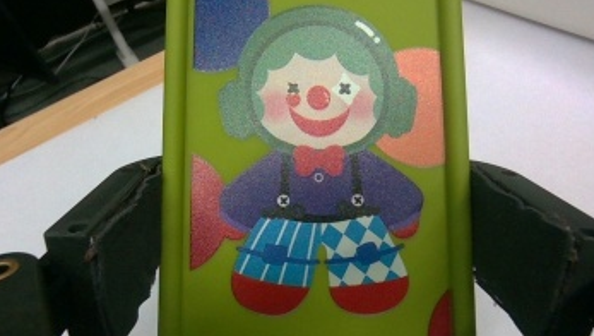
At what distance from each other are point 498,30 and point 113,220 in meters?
0.389

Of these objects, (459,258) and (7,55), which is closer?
(459,258)

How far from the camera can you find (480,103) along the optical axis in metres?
0.296

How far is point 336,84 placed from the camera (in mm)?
84

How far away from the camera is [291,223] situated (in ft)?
0.270

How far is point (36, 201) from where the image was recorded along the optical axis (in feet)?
0.930

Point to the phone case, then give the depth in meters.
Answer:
(317, 175), 0.083 meters

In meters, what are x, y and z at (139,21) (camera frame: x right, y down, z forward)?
(-0.811, -0.753, 1.862)

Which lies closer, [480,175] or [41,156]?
[480,175]

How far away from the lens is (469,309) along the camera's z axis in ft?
0.281

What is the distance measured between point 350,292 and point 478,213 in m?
0.033

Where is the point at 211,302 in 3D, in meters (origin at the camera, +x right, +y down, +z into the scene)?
(-0.019, 0.030, 0.081)

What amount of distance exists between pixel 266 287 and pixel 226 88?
1.78 inches

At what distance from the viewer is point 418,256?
0.086 meters

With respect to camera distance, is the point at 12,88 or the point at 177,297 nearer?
the point at 177,297

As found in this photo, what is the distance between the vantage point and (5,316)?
0.049 metres

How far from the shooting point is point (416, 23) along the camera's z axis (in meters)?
0.086

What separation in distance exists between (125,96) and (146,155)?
0.121 m
